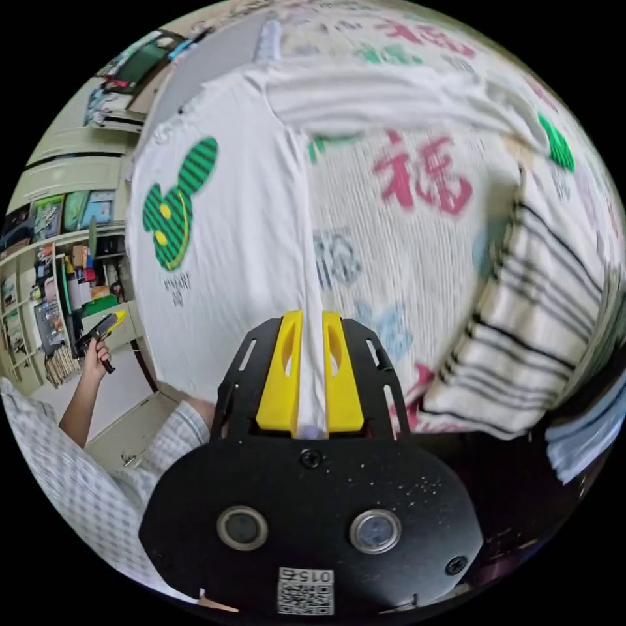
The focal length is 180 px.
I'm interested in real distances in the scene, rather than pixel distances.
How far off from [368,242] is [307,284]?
8.9cm

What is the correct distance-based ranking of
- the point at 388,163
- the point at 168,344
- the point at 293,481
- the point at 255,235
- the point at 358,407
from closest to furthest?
the point at 293,481 < the point at 358,407 < the point at 388,163 < the point at 255,235 < the point at 168,344

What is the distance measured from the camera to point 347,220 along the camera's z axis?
0.633 ft

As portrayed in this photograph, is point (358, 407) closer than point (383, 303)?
Yes

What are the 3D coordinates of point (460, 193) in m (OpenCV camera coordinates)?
(0.164, -0.138, 0.138)

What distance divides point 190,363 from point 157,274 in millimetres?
218

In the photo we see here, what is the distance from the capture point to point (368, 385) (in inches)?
2.80

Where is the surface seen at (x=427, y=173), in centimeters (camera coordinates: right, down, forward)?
(12.6, -16.1, 14.4)

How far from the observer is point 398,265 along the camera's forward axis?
192mm

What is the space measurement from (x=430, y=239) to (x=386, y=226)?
0.173ft

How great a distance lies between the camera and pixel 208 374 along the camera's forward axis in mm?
344

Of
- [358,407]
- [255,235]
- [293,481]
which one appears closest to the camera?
[293,481]

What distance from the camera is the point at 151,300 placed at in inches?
14.08

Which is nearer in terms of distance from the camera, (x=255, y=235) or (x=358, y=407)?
(x=358, y=407)

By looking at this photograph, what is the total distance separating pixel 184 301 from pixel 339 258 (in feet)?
0.960

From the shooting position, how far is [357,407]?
6.3cm

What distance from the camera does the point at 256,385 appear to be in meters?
0.072

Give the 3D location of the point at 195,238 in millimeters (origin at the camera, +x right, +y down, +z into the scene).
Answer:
(-196, -129, 248)

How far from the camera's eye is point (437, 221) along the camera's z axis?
0.525ft

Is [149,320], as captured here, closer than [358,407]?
No

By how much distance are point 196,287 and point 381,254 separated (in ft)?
0.959

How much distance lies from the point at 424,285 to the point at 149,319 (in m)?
0.625

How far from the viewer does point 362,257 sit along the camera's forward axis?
200 mm
